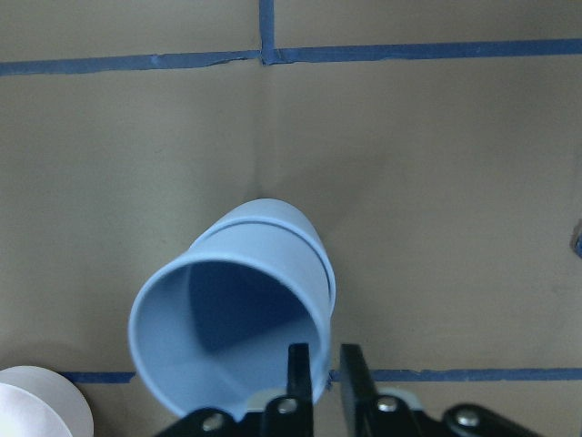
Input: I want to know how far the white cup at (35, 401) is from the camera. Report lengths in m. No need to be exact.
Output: 0.33
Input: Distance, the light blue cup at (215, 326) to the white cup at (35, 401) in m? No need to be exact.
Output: 0.23
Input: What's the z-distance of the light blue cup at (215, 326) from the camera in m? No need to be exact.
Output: 0.21
